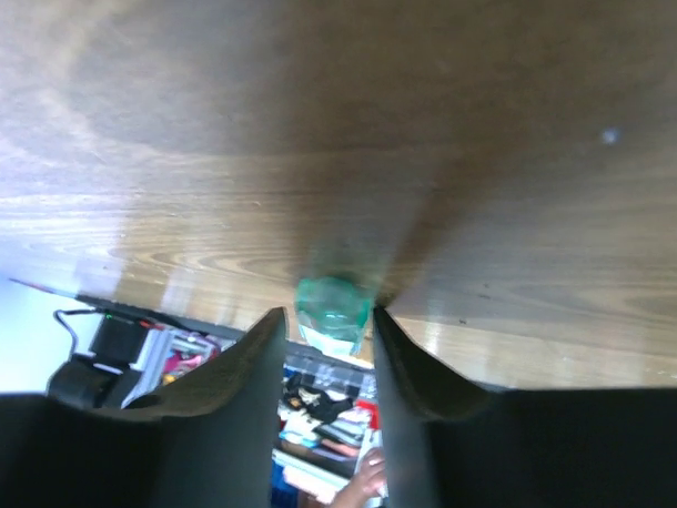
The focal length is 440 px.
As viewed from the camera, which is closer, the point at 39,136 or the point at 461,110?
the point at 461,110

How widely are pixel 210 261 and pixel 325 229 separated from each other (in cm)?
7.4

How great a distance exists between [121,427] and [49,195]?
0.11m

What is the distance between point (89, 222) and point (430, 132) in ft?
0.43

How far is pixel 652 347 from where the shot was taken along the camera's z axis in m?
0.11

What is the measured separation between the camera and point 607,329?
10.3 cm

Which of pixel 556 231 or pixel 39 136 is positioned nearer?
pixel 556 231

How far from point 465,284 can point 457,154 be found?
5.2cm

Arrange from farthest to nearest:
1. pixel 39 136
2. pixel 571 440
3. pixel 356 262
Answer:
pixel 356 262 → pixel 39 136 → pixel 571 440

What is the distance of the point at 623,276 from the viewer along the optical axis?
2.90 inches

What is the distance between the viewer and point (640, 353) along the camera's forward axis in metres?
0.12

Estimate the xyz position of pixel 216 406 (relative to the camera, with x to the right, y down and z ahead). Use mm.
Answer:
(-19, 24, 69)

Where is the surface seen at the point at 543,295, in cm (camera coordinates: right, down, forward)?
(4.4, 0.9, 9.3)

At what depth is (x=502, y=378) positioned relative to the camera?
230 millimetres

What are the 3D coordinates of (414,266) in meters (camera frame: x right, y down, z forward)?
(0.017, 0.003, 0.098)

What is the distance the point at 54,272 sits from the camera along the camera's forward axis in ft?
1.18

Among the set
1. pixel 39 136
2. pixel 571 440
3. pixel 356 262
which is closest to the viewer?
pixel 571 440

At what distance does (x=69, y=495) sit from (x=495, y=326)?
0.380 ft

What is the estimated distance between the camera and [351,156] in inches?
2.42

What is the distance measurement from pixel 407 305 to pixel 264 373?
0.05 metres

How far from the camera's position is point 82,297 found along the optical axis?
0.61 metres

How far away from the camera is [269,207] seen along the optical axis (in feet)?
0.29

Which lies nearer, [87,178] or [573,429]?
[573,429]
